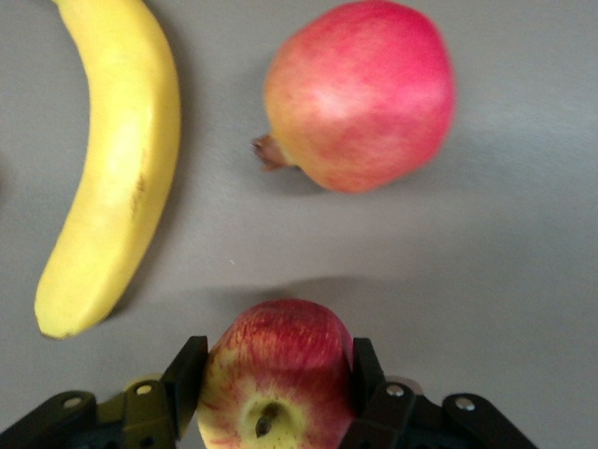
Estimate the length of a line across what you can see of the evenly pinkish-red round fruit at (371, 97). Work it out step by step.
Physical size ≈ 7.3 cm
Endpoints: (265, 78), (454, 112)
Apparent size = sqrt((454 - 265)^2 + (112 - 78)^2) = 192 px
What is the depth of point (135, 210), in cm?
16.8
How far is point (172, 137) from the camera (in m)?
0.176
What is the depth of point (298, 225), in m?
0.202
